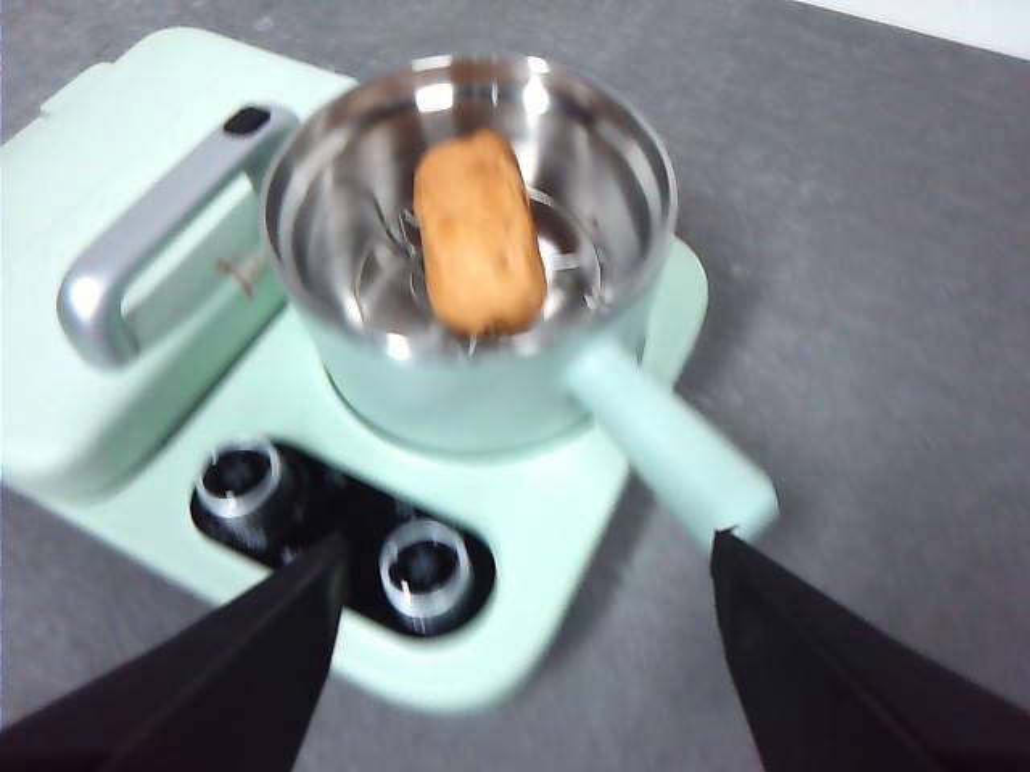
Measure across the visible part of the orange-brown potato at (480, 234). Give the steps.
Physical span ≈ 4.4 cm
Edge pixels: (423, 245), (535, 224)
Span in the image = sqrt((535 - 423)^2 + (245 - 224)^2) = 114 px
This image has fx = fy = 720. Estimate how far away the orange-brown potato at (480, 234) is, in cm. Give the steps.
Distance = focal length * physical span / span in the image = 720 * 4.4 / 114 = 27.8 cm
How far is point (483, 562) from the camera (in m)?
0.287
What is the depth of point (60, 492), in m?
0.291
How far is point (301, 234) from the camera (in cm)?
28.7
